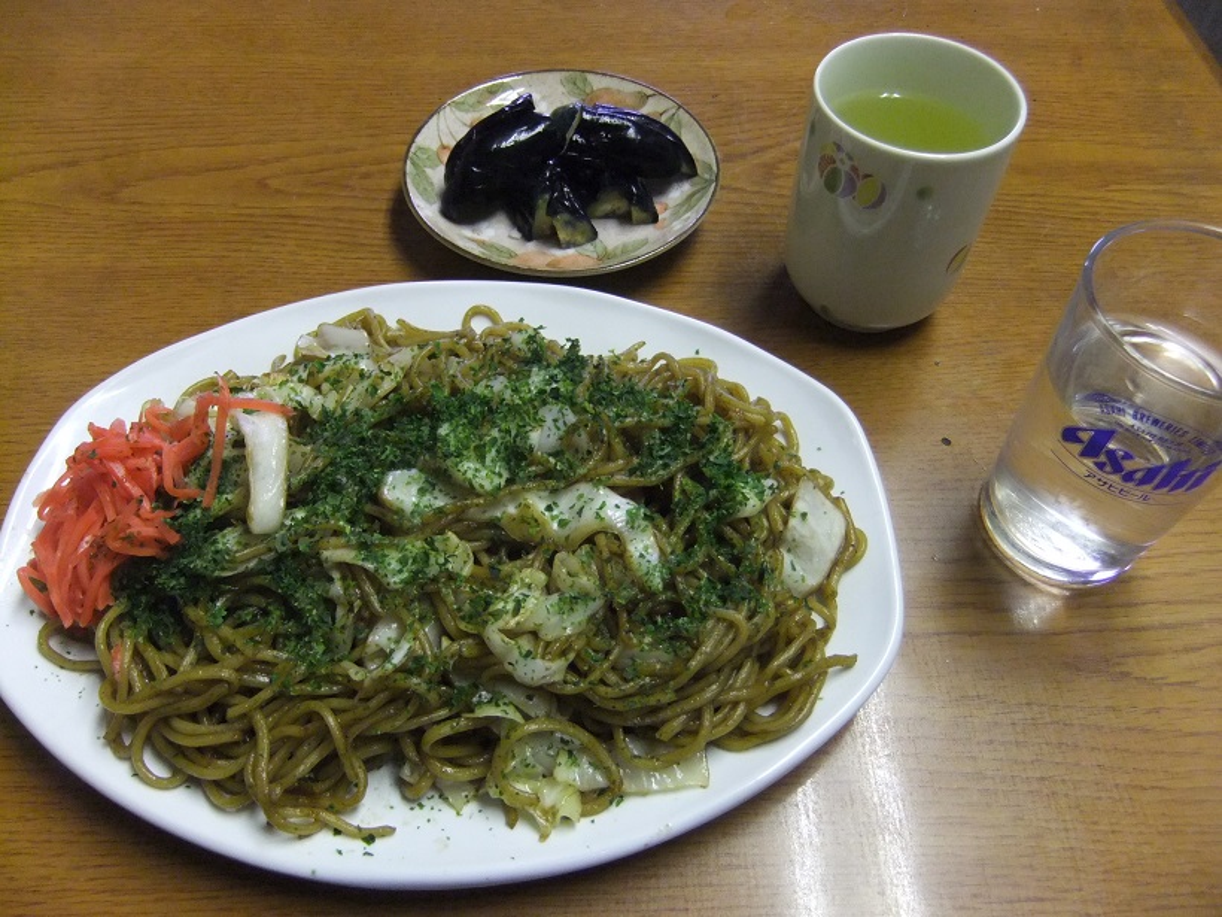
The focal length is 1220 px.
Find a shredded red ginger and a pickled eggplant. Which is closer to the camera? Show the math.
Shredded red ginger: pixel (121, 503), depth ≈ 35.1 cm
Pickled eggplant: pixel (564, 169), depth ≈ 48.7 cm
Depths: 35.1 < 48.7
Closer to the camera: shredded red ginger
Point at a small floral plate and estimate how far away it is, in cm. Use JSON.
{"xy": [610, 231], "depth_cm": 48.3}
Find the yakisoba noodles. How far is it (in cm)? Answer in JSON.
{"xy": [471, 580], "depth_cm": 35.3}
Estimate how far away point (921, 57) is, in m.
0.442
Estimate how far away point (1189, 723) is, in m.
0.373
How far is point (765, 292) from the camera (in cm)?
48.6
